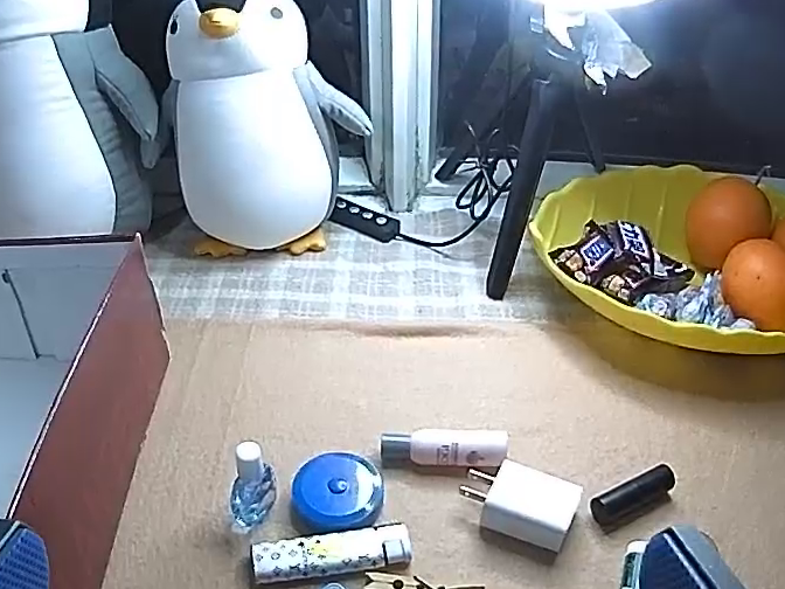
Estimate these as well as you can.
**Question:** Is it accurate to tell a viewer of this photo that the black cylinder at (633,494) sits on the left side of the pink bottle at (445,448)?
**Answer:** no

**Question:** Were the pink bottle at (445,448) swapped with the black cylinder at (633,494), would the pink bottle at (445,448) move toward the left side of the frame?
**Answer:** no

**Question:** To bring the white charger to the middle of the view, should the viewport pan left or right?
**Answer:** right

